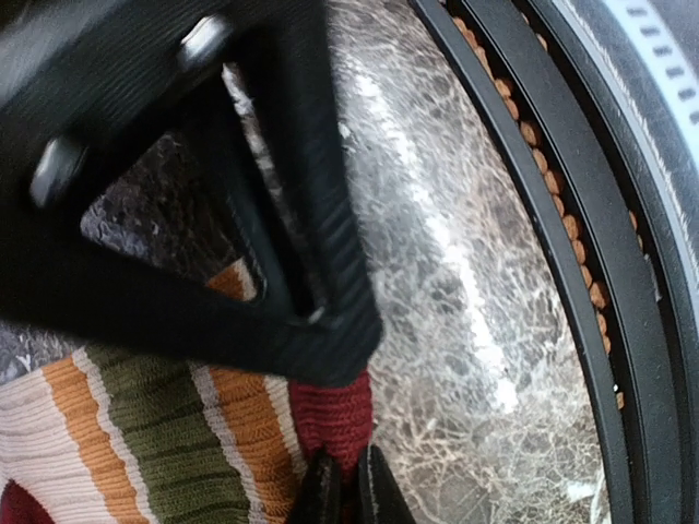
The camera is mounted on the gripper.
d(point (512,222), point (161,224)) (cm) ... 10.5
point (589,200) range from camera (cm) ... 10.3
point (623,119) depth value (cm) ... 10.4
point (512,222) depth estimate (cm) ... 10.3
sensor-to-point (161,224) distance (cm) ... 10.4
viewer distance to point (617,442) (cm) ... 9.7
